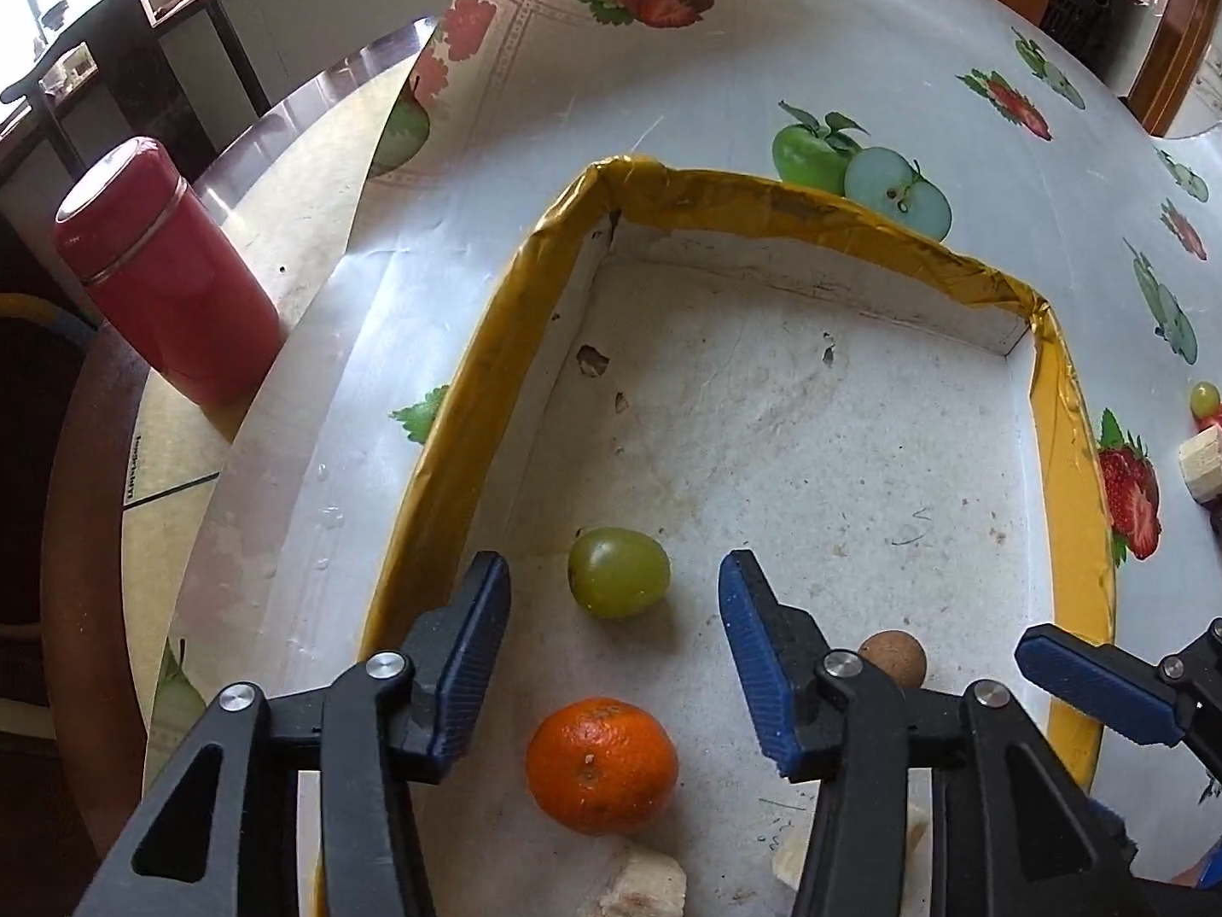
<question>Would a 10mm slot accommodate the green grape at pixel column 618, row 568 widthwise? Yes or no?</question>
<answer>No.</answer>
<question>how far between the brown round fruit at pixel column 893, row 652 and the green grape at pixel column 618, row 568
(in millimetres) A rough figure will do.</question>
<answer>Approximately 77mm.</answer>
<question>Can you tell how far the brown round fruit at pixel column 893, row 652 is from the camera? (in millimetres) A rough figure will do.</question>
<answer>Approximately 114mm.</answer>
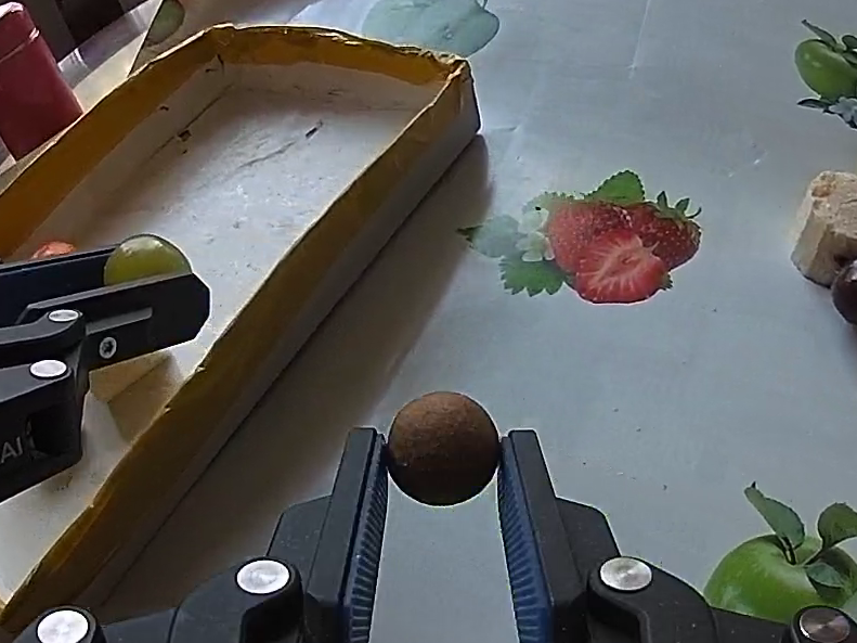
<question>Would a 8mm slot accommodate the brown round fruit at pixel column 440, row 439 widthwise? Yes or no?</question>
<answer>No.</answer>
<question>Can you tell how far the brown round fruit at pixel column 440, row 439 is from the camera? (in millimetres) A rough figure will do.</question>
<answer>Approximately 112mm.</answer>
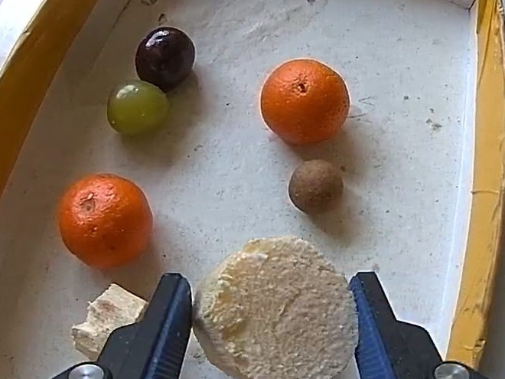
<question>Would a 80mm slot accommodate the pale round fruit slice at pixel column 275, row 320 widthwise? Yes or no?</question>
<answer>Yes.</answer>
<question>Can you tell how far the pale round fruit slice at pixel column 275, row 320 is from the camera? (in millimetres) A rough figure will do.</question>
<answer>Approximately 101mm.</answer>
